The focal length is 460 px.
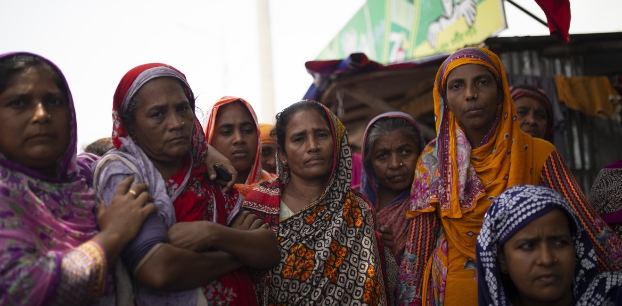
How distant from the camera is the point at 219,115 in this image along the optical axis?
3793 millimetres

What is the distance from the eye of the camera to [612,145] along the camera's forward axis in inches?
234

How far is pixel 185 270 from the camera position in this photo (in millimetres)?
2025

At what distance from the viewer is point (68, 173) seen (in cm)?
205

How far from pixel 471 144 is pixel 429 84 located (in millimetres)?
3834

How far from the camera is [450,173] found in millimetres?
2932

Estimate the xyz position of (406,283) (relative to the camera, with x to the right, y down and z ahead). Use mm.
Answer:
(617, 838, 2990)

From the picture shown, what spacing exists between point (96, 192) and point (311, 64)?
14.9ft

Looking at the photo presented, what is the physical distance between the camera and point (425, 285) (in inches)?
116

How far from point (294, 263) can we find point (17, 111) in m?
1.56

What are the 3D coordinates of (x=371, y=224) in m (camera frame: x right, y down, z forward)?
(0.38, 0.46, 2.95)

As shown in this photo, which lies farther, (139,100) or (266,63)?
(266,63)

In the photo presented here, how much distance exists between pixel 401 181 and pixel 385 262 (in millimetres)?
772

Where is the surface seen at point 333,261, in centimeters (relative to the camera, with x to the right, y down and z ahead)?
(13, 64, 273)

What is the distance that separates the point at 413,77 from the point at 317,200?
4.24m

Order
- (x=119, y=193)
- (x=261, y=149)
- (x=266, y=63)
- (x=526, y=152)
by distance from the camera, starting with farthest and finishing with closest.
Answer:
(x=266, y=63) > (x=261, y=149) > (x=526, y=152) > (x=119, y=193)

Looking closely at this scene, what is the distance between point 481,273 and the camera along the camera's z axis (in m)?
2.37

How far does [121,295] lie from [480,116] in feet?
7.22

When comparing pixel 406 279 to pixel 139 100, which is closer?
pixel 139 100

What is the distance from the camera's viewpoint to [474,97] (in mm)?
2834

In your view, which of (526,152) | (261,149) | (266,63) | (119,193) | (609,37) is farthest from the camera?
(266,63)

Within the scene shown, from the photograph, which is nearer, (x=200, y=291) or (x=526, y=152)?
(x=200, y=291)

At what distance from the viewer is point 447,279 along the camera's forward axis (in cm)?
282
